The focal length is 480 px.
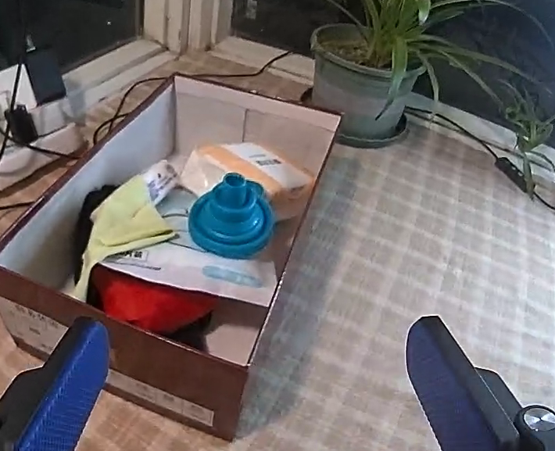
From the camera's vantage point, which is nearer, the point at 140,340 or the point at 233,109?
the point at 140,340

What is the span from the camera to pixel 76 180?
0.354 metres

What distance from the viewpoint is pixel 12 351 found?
32.4 cm

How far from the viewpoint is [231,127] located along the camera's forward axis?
19.81 inches

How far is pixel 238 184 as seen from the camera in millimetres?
323

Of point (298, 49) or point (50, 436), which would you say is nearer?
point (50, 436)

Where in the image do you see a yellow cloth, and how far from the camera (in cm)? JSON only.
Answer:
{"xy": [131, 213], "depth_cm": 34.9}

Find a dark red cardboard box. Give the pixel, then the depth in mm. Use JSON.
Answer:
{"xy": [142, 378], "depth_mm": 285}

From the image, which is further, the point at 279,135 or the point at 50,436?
the point at 279,135

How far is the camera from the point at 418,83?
698mm

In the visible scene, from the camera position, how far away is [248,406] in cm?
33.0

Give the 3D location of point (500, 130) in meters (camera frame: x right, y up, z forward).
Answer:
(0.345, 0.142, 0.674)

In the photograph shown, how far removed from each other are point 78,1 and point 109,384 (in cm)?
50.6

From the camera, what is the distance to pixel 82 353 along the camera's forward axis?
0.322 feet

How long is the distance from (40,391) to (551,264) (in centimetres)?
54.4

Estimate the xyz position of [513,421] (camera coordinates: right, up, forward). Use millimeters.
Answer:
(45, -38, 78)

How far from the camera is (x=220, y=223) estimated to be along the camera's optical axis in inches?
12.75

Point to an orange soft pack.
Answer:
(267, 171)

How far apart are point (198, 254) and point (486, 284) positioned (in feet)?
0.982

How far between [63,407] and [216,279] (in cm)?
22.4

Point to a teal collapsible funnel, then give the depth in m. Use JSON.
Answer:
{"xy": [229, 217], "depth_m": 0.321}
